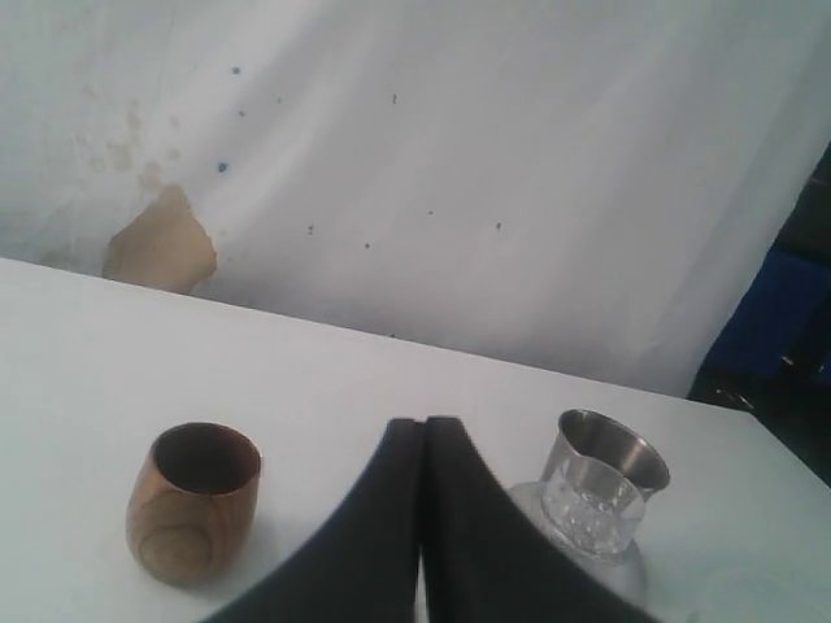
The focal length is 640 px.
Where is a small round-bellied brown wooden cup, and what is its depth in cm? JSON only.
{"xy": [192, 500], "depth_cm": 36.4}
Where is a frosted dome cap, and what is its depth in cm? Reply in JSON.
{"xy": [590, 510], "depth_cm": 45.5}
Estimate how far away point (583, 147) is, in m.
0.781
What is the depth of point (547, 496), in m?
0.479
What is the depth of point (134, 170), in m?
0.690
